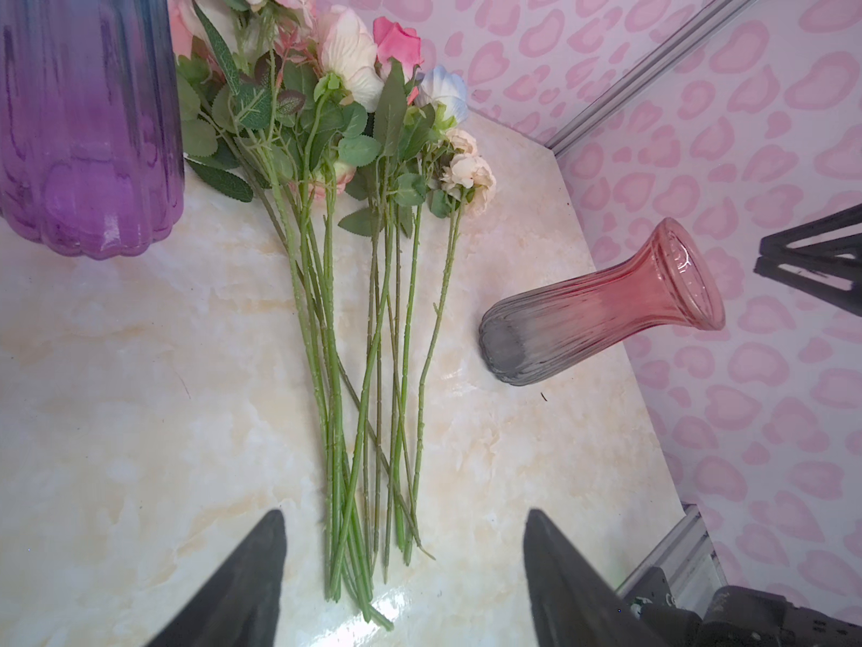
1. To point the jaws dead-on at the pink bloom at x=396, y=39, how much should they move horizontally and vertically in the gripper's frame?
Left 0.0 in, up 6.4 in
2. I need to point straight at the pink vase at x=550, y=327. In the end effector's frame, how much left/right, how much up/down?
Right 6.4 in, down 3.5 in
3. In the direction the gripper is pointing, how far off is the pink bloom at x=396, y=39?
14.6 in
